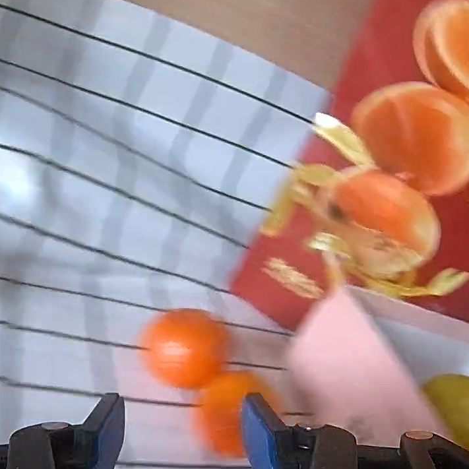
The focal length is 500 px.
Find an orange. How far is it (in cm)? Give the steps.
Pixel: (184, 342)
Opposite edges: (143, 348), (227, 348)
Size in pixels = 227 - 143 = 84 px
True size ≈ 4.2 cm
Depth = focal length × true size / size in pixels = 500 × 4.2 / 84 = 25.0 cm
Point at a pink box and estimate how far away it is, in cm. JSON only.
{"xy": [363, 353], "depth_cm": 25.4}
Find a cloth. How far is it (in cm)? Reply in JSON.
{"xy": [45, 163], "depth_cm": 26.7}
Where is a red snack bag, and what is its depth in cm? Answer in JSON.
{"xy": [466, 136], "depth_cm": 27.9}
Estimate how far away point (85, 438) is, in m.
0.101
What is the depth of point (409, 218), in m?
0.306
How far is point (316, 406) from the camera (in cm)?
27.7
